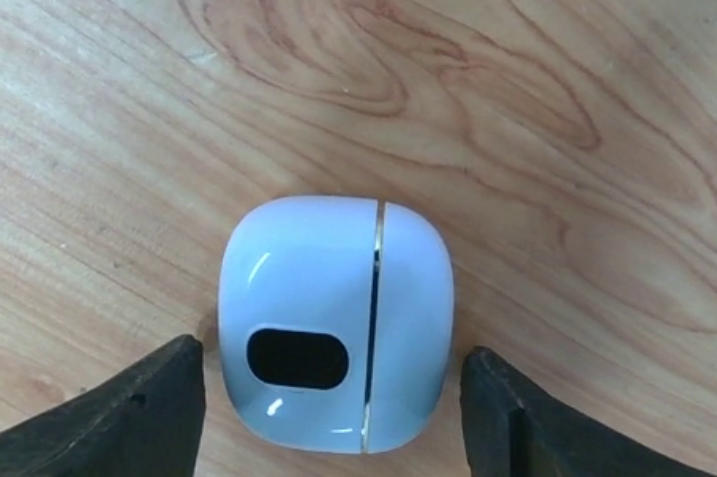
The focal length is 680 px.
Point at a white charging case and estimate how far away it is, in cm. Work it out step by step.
Pixel: (334, 310)
Endpoints: (327, 450), (343, 198)
Apparent size = √((343 − 327)² + (450 − 198)²) = 253 px
True size ≈ 5.1 cm
Depth = focal length × true size / apparent size = 680 × 5.1 / 253 = 13.7 cm
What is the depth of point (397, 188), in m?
0.14
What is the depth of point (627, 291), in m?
0.14
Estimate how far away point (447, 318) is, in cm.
13.1
